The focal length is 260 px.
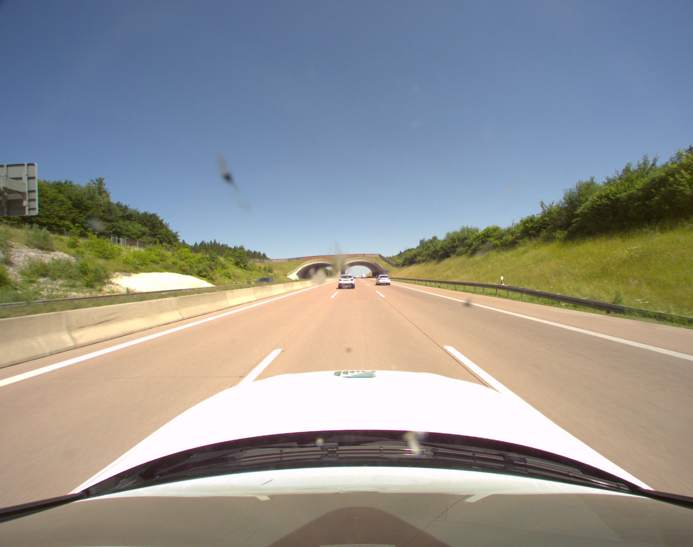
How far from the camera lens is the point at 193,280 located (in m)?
50.9

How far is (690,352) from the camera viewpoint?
184 inches

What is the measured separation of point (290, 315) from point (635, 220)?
82.0ft

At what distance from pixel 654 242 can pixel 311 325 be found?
774 inches

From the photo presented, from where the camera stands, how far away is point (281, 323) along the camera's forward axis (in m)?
8.05

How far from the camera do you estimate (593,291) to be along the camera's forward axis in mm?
12785

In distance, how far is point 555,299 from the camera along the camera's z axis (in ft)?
41.0

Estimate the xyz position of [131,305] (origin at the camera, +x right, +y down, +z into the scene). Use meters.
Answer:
(-6.26, 0.95, 7.39)

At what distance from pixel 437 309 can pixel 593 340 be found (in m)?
5.32

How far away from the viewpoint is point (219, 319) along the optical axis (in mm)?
8956

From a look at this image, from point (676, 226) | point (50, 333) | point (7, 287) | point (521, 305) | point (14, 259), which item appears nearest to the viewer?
point (50, 333)

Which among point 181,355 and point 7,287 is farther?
point 7,287

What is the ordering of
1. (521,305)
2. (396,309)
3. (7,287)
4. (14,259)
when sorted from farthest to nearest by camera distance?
(14,259), (7,287), (521,305), (396,309)

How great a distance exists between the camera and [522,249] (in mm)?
28795

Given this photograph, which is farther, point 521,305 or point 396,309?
point 521,305

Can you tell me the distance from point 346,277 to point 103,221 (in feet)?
237

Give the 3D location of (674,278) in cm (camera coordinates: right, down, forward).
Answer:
(1364, 26, 1094)

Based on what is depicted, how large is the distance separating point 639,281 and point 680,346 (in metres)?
10.0

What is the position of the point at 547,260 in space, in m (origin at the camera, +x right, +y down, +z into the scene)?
(16.47, -0.95, 21.74)

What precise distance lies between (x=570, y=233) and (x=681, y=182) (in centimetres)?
847

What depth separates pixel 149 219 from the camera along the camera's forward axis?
258 feet

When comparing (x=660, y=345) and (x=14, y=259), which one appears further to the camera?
(x=14, y=259)

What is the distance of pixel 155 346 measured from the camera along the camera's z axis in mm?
5642
